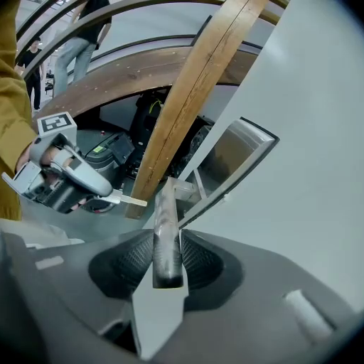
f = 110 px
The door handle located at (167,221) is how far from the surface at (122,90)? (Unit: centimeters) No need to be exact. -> Around 68 centimeters.
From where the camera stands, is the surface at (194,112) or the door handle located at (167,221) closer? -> It's the door handle located at (167,221).
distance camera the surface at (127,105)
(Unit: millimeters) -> 945 millimeters from the camera.
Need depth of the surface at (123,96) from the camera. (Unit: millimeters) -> Roughly 445 millimeters from the viewpoint.
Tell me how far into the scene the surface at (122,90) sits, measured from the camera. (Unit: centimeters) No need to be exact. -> It's about 41 centimeters away.
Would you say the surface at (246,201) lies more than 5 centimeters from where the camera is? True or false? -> true
